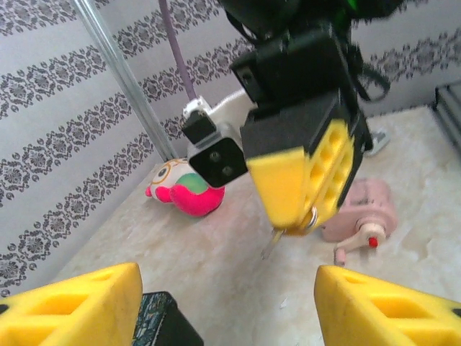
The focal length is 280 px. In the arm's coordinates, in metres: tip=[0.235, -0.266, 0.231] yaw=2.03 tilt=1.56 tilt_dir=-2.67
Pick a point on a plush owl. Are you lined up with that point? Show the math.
Plush owl: at (184, 191)
Spot straight below the gripper: below the picture
Gap right in the picture ≈ -0.139 m
Gap up in the picture ≈ 0.357 m
Picture right, in the arm's axes = (cos(yaw), sin(yaw)) = (cos(2.03), sin(2.03)) = (-0.443, 0.896)
Picture up, in the arm's axes = (-sin(yaw), cos(yaw)) = (-0.896, -0.443)
Move = gap right × picture right + gap up × picture up = -0.139 × (-0.443, 0.896) + 0.357 × (-0.896, -0.443) = (-0.258, -0.283) m
Target = tip + move = (0.235, -0.266) + (-0.258, -0.283) = (-0.023, -0.549) m
Distance to move = √((-0.258)² + (-0.283)²) = 0.383 m
Lined up (within 0.02 m)? 0.383 ≥ 0.02, so no
